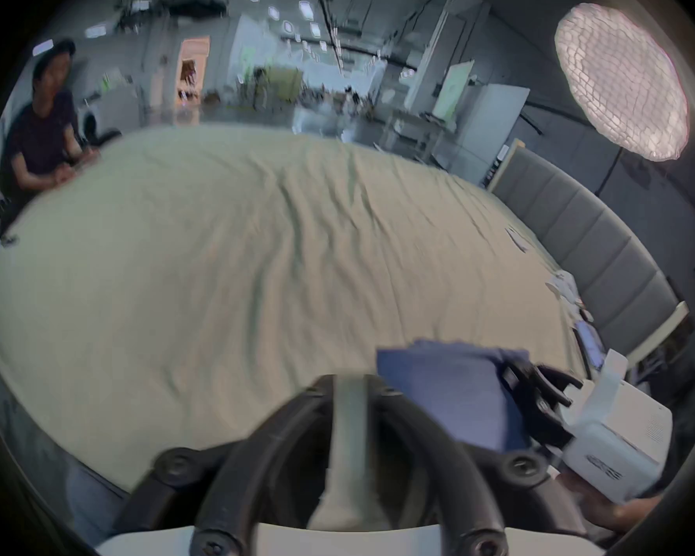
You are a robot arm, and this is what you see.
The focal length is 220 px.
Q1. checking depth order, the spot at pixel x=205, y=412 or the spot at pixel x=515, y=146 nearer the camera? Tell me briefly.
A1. The spot at pixel x=205, y=412.

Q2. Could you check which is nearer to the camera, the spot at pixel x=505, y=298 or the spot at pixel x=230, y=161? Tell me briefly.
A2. Should be the spot at pixel x=505, y=298.

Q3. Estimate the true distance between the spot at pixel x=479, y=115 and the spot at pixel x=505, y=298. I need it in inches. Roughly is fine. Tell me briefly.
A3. roughly 141 inches

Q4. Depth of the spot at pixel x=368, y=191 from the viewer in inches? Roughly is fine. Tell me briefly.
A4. Somewhere near 19 inches.

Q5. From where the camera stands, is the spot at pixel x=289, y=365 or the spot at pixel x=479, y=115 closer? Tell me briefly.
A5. The spot at pixel x=289, y=365 is the nearer one.

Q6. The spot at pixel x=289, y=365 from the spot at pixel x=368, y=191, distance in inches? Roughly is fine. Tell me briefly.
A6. I'd say 17 inches.

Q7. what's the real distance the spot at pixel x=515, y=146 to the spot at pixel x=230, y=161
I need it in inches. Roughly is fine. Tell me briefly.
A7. Estimated: 54 inches.

